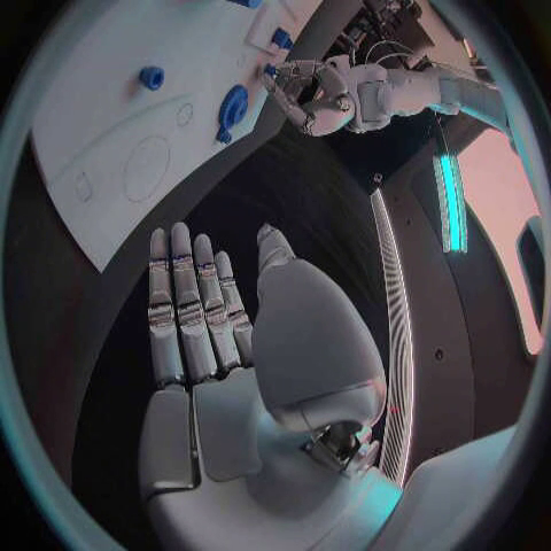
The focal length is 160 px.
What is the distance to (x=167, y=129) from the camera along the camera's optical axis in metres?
0.108

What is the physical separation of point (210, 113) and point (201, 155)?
0.063m

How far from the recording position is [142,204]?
0.463ft

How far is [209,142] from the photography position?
200 millimetres

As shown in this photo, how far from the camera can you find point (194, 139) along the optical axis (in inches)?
6.36

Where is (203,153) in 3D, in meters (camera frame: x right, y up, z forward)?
(-0.110, 0.158, 0.205)

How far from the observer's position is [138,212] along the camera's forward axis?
14.0cm

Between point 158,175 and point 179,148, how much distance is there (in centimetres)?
3.7

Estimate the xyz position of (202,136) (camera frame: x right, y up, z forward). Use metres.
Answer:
(-0.099, 0.159, 0.172)

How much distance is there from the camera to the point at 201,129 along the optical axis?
0.159 meters

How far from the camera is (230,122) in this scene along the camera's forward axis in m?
0.188

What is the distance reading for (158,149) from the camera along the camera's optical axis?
0.117 metres

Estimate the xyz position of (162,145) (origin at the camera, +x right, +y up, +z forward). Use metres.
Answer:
(-0.117, 0.112, 0.117)

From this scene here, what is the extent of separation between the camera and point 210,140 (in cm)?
19.8
